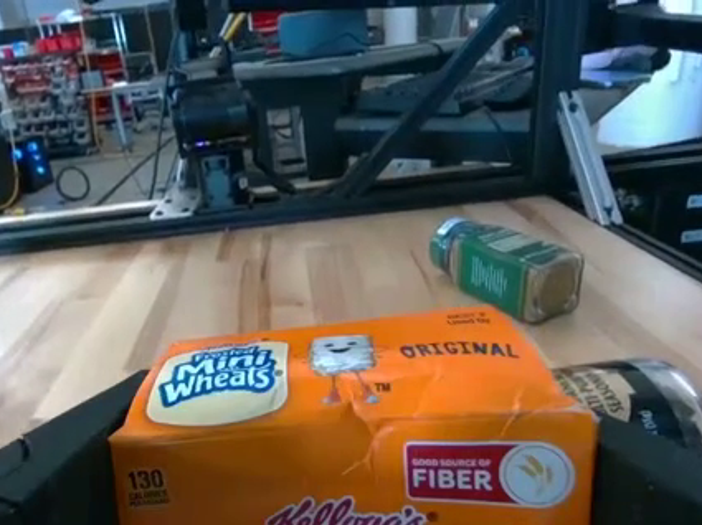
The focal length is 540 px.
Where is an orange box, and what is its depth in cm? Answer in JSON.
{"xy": [352, 459], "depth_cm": 7.5}
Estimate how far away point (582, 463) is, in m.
0.073
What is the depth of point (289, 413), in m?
0.077
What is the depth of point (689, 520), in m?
0.061
